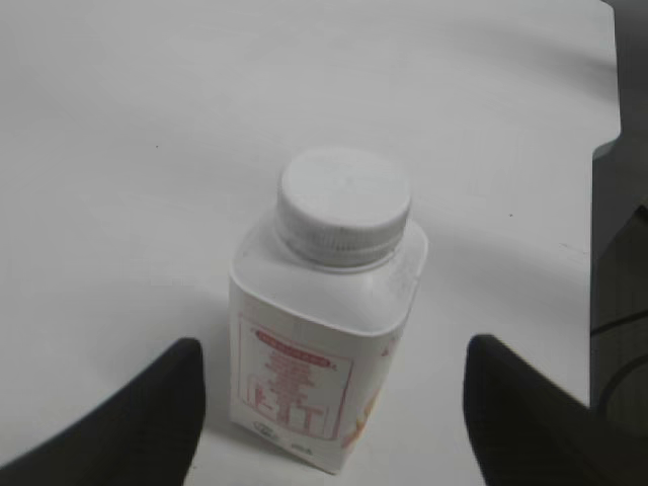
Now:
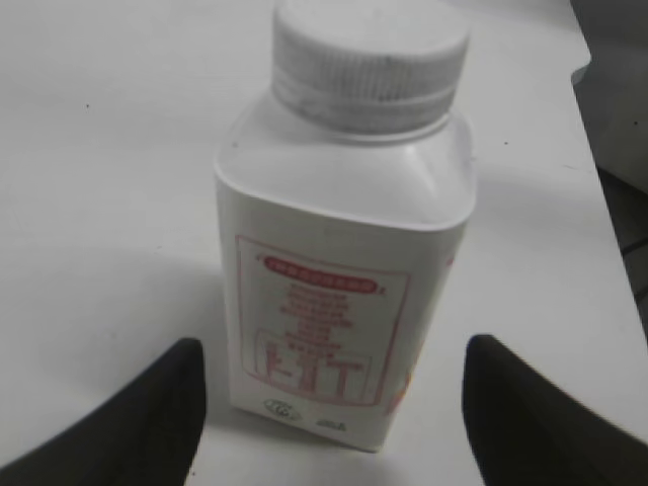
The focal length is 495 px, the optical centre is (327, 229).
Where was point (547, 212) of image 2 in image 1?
[530, 288]
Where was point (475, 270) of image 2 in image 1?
[451, 335]
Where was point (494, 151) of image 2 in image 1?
[496, 224]
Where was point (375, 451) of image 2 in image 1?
[334, 473]
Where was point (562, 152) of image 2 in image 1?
[561, 230]
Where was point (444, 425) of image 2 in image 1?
[394, 462]
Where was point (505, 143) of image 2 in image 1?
[509, 217]
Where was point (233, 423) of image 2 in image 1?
[231, 434]
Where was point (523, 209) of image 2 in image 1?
[509, 282]
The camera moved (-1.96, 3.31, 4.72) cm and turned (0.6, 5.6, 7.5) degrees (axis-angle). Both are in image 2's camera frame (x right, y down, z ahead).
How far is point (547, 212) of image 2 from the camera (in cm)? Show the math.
Match in image 1: (530, 288)
Lens distortion: small
With the camera's turn undone = (530, 288) rotated by (-0.6, -5.6, -7.5) degrees = (482, 268)
Parallax in x = 482 − 547 = -65 px
Pixels from centre = 482 − 327 = 155 px
Depth = (focal length × move right − pixels from centre × move ahead) ÷ parallax = (495 × (-1.96) − 155 × 4.72) ÷ (-65) = (-970.2 − 731.6) ÷ (-65) = -1701.8 ÷ (-65) = 26.2 cm
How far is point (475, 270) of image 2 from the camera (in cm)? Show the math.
Match in image 1: (451, 335)
Lens distortion: small
With the camera's turn undone = (451, 335) rotated by (-0.6, -5.6, -7.5) degrees = (414, 325)
Parallax in x = 414 − 475 = -61 px
Pixels from centre = 414 − 327 = 87 px
Depth = (focal length × move right − pixels from centre × move ahead) ÷ parallax = (495 × (-1.96) − 87 × 4.72) ÷ (-61) = (-970.2 − 410.64) ÷ (-61) = -1380.84 ÷ (-61) = 22.6 cm
